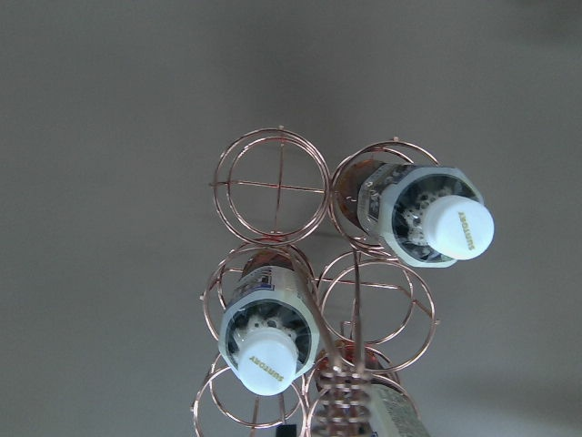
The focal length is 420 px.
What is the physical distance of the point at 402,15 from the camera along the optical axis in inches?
18.49

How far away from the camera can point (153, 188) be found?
492 millimetres

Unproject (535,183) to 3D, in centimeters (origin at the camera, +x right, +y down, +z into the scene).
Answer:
(27.3, -4.2, 47.3)

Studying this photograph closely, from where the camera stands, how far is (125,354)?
0.51 m

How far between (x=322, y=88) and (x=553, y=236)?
0.31 m

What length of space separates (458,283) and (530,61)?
259 millimetres

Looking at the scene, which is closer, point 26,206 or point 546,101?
point 546,101

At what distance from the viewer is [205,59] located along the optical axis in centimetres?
48.1

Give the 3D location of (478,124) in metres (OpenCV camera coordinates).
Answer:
(0.209, -0.108, 0.472)

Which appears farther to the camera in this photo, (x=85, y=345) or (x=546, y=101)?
(x=85, y=345)

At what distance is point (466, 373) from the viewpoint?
1.603 feet

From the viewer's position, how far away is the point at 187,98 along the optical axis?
19.08 inches

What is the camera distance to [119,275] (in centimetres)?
50.0

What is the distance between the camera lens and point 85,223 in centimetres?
49.8

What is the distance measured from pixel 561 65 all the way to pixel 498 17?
0.09 meters

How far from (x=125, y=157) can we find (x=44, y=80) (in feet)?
0.43

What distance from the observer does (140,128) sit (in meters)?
0.49

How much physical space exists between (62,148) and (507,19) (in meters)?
0.53

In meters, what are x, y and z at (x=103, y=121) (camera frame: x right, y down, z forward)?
(-0.218, -0.115, 0.490)

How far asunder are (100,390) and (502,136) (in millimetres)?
555
